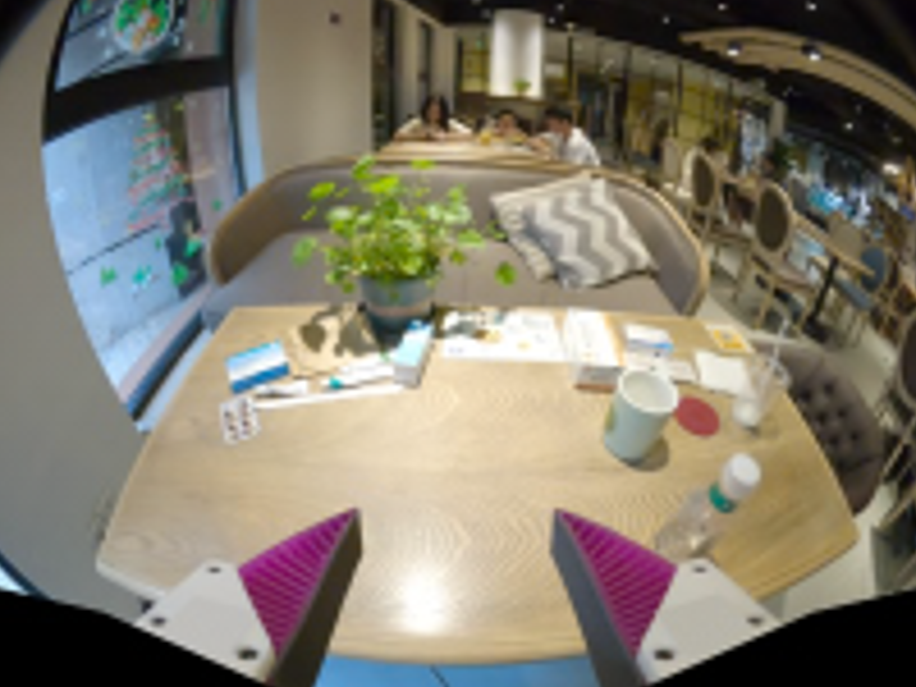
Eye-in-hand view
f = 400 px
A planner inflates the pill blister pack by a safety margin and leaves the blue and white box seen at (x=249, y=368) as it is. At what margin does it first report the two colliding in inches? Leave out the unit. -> 0.7
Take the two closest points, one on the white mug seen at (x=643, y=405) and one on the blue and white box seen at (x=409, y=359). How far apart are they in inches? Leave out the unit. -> 10.7
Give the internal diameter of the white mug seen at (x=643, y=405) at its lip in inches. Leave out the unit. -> 3.1
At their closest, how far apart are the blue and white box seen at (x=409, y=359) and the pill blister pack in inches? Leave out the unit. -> 8.4
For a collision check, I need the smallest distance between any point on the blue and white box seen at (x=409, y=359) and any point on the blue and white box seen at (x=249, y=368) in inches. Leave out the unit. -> 6.9
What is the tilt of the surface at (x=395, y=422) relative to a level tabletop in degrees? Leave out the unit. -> 0
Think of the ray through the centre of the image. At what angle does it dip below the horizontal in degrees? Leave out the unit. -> 37
